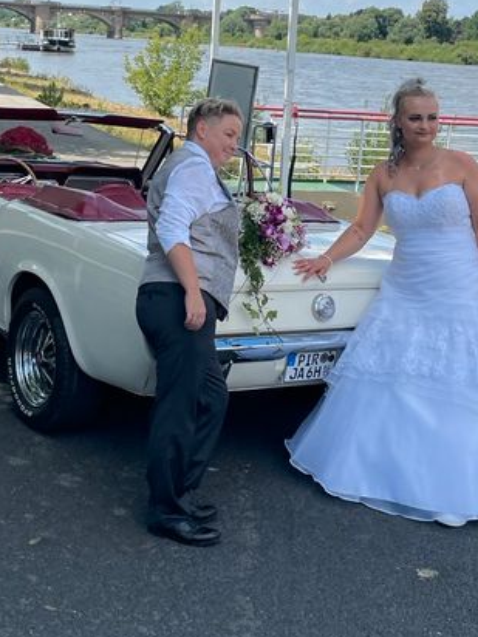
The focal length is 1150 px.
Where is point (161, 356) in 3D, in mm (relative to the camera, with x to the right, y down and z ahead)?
(-286, 137, 4279)

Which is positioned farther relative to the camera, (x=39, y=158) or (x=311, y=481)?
(x=39, y=158)

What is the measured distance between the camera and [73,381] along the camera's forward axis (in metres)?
5.11

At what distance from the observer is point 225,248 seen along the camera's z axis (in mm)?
4336

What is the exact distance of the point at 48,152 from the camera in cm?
689

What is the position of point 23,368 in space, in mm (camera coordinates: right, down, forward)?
(-1024, 235, 5510)

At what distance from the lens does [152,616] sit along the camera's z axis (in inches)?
151

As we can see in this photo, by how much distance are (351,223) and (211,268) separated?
1257 millimetres

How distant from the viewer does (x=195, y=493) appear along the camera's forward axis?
15.9 ft

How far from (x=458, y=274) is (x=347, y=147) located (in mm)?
12880

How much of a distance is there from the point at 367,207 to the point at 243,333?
81 centimetres

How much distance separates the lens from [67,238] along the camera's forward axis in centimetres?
507

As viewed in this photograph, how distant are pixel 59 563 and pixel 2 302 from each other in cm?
188

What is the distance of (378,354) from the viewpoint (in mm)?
5000

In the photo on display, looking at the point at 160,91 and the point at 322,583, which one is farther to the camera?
the point at 160,91

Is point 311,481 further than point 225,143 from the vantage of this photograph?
Yes

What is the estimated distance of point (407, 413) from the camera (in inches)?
193

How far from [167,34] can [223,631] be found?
24.0 meters

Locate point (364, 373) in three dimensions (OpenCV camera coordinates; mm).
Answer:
(538, 232, 5005)

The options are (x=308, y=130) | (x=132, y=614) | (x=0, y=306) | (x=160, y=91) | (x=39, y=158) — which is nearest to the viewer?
(x=132, y=614)

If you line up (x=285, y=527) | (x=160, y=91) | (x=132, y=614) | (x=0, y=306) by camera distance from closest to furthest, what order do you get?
(x=132, y=614), (x=285, y=527), (x=0, y=306), (x=160, y=91)

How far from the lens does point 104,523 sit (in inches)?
179

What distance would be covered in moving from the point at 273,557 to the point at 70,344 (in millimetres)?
1344
